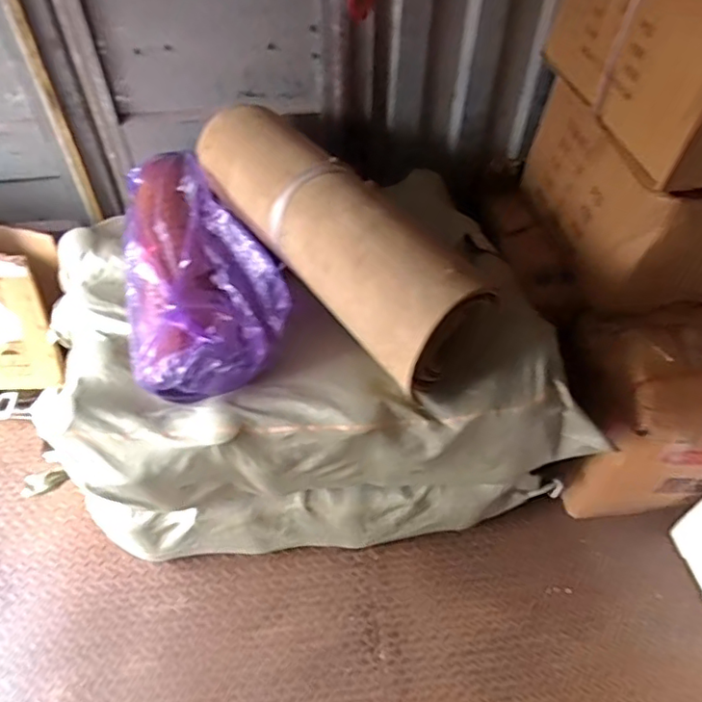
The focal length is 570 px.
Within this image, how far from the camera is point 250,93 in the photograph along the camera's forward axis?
139.9cm

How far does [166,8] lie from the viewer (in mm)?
1201

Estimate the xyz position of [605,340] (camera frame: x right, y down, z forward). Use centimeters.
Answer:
(58.0, -2.4, 133.2)

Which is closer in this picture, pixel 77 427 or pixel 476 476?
pixel 77 427

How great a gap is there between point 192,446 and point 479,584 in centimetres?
84.0

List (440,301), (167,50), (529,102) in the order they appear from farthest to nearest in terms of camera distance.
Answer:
(529,102) > (167,50) > (440,301)

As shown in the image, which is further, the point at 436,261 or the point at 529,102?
the point at 529,102

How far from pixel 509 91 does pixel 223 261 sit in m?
0.852

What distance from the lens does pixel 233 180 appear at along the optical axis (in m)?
1.261

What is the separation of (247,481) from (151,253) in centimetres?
51.8

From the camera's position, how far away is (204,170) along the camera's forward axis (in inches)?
51.82

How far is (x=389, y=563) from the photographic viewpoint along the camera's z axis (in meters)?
1.486

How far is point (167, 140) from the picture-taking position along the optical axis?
1428 mm

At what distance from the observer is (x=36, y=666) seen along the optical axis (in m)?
1.292

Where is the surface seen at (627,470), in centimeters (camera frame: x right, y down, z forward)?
(62.2, 27.0, 131.2)

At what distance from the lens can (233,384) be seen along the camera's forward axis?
3.611 feet

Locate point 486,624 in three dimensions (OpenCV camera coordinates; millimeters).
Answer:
(327, 661, 1391)

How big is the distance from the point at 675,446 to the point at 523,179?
79.4 centimetres

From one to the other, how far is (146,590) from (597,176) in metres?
1.423

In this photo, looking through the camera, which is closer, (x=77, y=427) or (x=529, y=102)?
(x=77, y=427)

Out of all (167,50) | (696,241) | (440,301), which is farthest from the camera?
(167,50)

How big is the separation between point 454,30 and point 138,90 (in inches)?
29.72

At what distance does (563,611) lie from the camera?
140.6 cm
